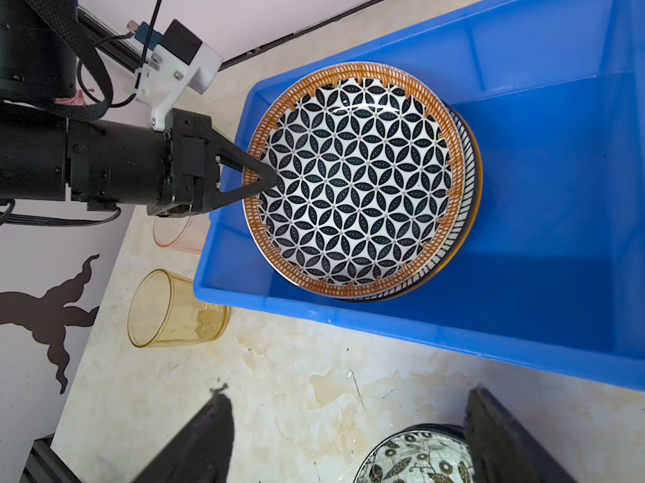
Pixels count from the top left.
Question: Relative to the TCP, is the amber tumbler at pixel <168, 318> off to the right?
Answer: No.

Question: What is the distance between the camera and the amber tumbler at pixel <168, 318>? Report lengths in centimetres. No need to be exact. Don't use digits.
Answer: Thirty-five centimetres.

